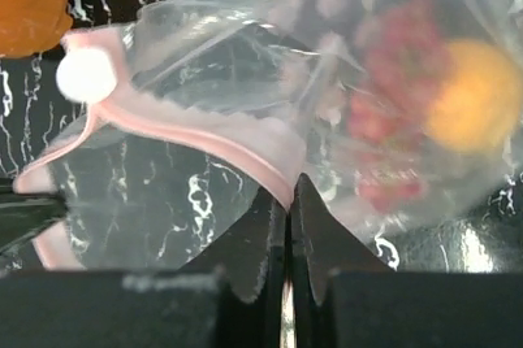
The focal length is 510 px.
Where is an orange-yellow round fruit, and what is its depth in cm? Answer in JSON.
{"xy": [475, 112], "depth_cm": 42.2}
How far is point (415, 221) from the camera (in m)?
0.44
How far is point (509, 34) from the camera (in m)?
0.41
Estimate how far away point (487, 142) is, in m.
0.42
